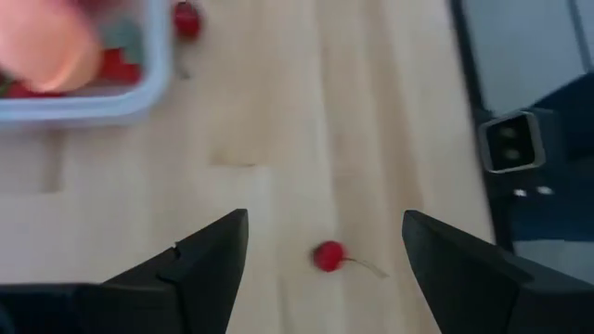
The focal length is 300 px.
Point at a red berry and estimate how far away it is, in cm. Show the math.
Position in the image: (187, 15)
Opposite edges: (174, 20), (200, 20)
Size in pixels = 200 − 174 = 26 px
True size ≈ 1.9 cm
Depth = focal length × true size / size in pixels = 300 × 1.9 / 26 = 21.9 cm
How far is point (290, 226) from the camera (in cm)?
21.6
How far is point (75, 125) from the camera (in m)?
0.193
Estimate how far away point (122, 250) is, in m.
0.187
